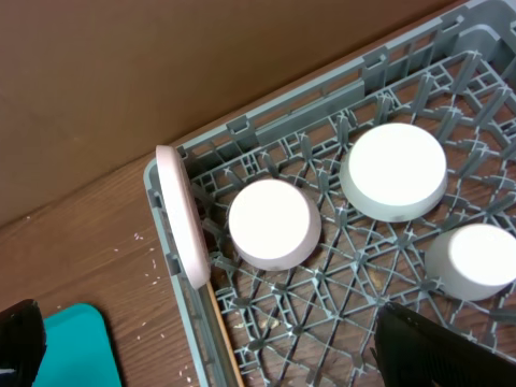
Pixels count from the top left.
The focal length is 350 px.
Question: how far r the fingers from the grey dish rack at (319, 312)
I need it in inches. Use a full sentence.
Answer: Right now, the grey dish rack at (319, 312) is 15 in from the gripper tips.

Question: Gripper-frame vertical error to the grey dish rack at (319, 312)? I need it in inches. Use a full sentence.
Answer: The TCP, moving up or down in gripper coordinates to center on the grey dish rack at (319, 312), needs to go 10 in down.

